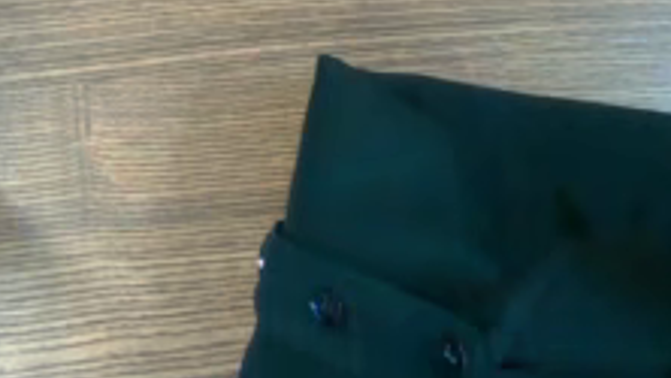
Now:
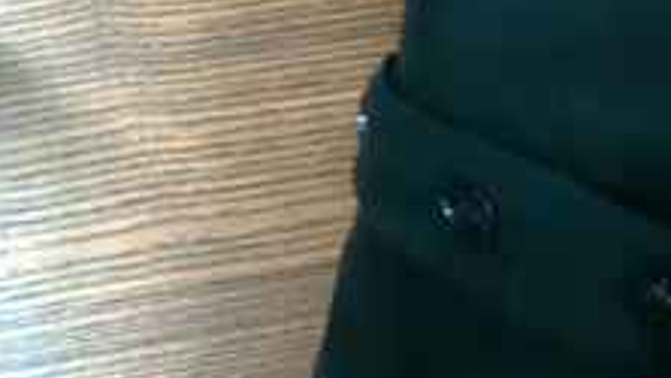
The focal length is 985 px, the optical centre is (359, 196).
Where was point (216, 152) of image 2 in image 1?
[157, 289]
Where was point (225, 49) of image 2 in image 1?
[169, 218]
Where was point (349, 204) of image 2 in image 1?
[248, 329]
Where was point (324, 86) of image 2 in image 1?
[235, 246]
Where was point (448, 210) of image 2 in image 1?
[315, 307]
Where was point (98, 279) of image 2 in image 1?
out of view
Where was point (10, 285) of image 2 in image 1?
out of view
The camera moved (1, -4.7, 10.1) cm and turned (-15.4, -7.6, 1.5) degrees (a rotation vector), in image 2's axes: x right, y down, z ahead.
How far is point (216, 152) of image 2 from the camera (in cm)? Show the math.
Same point in image 1: (157, 289)
Lens distortion: small
Corrected for the turn = (157, 289) rotated by (15.4, 7.6, -1.5) degrees = (289, 26)
Shift in y = 26 - 152 = -126 px
Pixels from centre = 26 - 196 = -170 px
Depth = (focal length * move down - pixels from centre * move ahead) / shift = (985 * (-4.7) - (-170) * 10.1) / (-126) = (-4629.5 - (-1717)) / (-126) = -2912.5 / (-126) = 23.1 cm
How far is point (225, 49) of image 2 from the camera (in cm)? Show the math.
Same point in image 1: (169, 218)
Lens distortion: small
Corrected for the turn = (169, 218) rotated by (15.4, 7.6, -1.5) degrees = (296, -47)
Shift in y = -47 - 49 = -96 px
Pixels from centre = -47 - 196 = -243 px
Depth = (focal length * move down - pixels from centre * move ahead) / shift = (985 * (-4.7) - (-243) * 10.1) / (-96) = (-4629.5 - (-2454.3)) / (-96) = -2175.2 / (-96) = 22.7 cm
